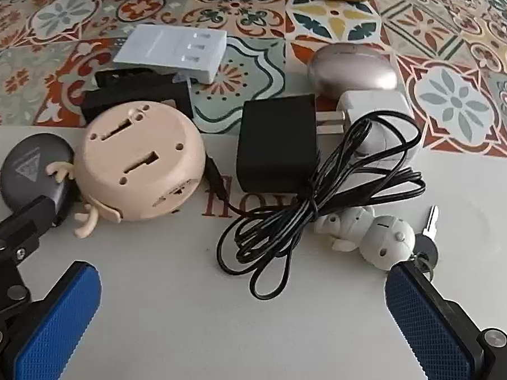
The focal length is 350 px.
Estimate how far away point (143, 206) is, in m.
0.159
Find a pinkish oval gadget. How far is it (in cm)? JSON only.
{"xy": [142, 155], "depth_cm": 16.6}
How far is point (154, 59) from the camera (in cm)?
23.1
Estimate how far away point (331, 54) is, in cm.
21.5
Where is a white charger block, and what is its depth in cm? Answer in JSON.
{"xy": [167, 48], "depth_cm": 23.7}
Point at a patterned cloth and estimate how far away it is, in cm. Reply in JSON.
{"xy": [500, 79], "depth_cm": 24.8}
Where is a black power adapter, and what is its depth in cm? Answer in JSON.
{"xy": [276, 145], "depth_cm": 17.3}
